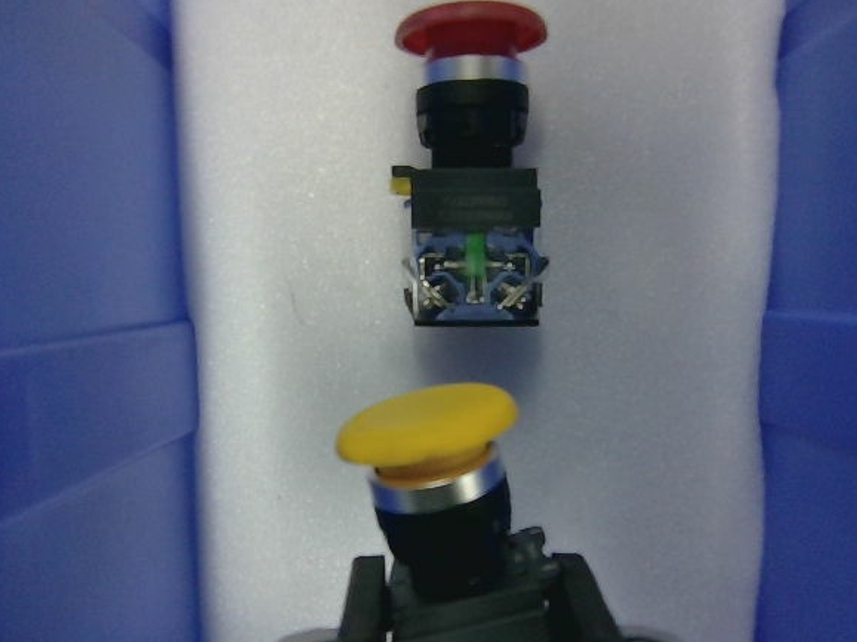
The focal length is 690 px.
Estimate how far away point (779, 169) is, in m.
0.196
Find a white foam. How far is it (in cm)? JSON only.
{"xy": [632, 448], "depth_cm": 20.8}
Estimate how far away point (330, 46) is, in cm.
19.7
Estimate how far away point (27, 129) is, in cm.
13.1
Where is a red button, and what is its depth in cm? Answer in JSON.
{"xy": [465, 27], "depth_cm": 16.3}
